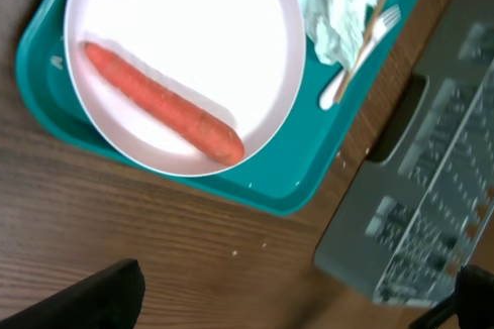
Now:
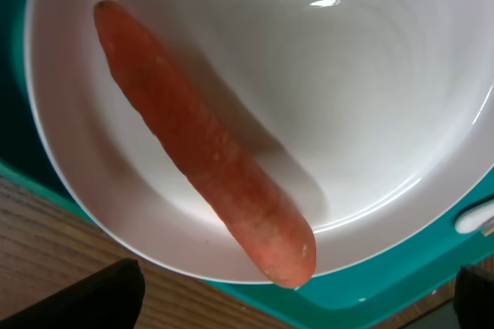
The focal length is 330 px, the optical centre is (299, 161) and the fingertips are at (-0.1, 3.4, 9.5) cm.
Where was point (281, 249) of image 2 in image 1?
[217, 135]
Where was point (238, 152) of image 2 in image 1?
[173, 93]
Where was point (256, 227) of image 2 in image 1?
[198, 128]
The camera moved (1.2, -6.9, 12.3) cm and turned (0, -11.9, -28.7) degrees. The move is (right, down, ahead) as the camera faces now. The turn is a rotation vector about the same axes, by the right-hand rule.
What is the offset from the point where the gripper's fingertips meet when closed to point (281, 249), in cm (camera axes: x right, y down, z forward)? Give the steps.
Same point in image 1: (217, 135)
Lens distortion: small
Without the rotation = (217, 135) rotated by (0, 11.9, 28.7) degrees = (306, 117)
Shift in y = 117 - 249 = -132 px
Pixels from centre = 117 - 161 = -44 px
Depth = (focal length * move down - pixels from centre * move ahead) / shift = (330 * (-6.9) - (-44) * 12.3) / (-132) = (-2277 - (-541.2)) / (-132) = -1735.8 / (-132) = 13.2 cm
Right of the camera = (x - centre x) * depth / focal length = (281 - 299) * 13.2 / 330 = -0.7 cm
Down from the camera = (y - centre y) * depth / focal length = (249 - 161) * 13.2 / 330 = 3.5 cm
From the fingertips = (right, down, depth) - fingertips = (-0.7, 3.5, 13.2) - (-0.1, 3.4, 9.5) = (-0.6, 0.1, 3.7) cm
Between the fingers? no
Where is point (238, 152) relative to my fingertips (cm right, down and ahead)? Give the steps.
Same point in image 1: (173, 93)
Lens distortion: small
Without the rotation = (173, 93) rotated by (0, 11.9, 28.7) degrees = (289, 62)
Shift in y = 62 - 152 = -90 px
Pixels from centre = 62 - 161 = -99 px
Depth = (focal length * move down - pixels from centre * move ahead) / shift = (330 * (-6.9) - (-99) * 12.3) / (-90) = (-2277 - (-1217.7)) / (-90) = -1059.3 / (-90) = 11.8 cm
Right of the camera = (x - centre x) * depth / focal length = (238 - 299) * 11.8 / 330 = -2.2 cm
Down from the camera = (y - centre y) * depth / focal length = (152 - 161) * 11.8 / 330 = -0.3 cm
From the fingertips = (right, down, depth) - fingertips = (-2.2, -0.3, 11.8) - (-0.1, 3.4, 9.5) = (-2.1, -3.7, 2.3) cm
Between the fingers? no
